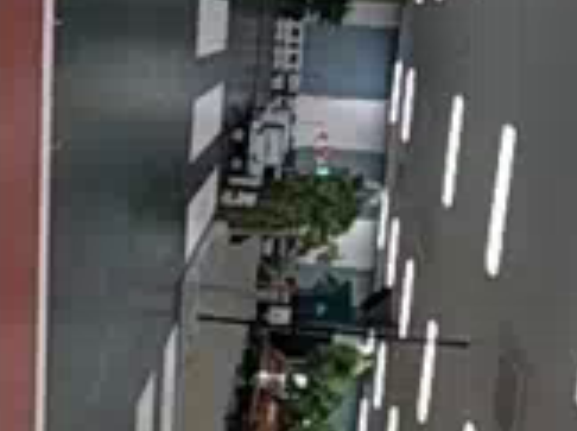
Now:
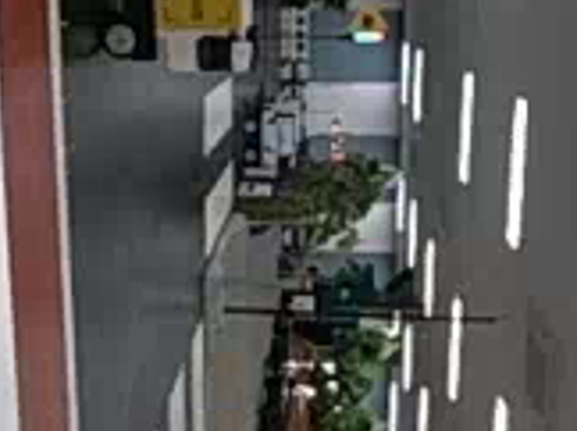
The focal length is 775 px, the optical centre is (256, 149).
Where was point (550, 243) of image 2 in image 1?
[528, 273]
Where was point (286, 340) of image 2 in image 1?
[260, 350]
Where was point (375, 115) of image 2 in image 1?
[363, 131]
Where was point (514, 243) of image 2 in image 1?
[493, 270]
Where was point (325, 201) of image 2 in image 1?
[307, 214]
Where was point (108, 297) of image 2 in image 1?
[83, 298]
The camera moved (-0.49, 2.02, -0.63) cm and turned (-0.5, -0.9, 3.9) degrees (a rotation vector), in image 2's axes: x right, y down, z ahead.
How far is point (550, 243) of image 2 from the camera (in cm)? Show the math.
In image 1: (528, 273)
Lens distortion: small
Corrected for the turn = (528, 273) rotated by (0.5, 0.9, -3.9) degrees = (549, 247)
Disparity in y = 247 - 243 = 4 px, too small to triangulate
Depth ~ 553.7 cm
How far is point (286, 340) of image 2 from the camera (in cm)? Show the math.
In image 1: (260, 350)
Lens distortion: small
Corrected for the turn = (260, 350) rotated by (0.5, 0.9, -3.9) degrees = (286, 342)
Disparity in y = 342 - 340 = 2 px, too small to triangulate
Depth ~ 1082.8 cm
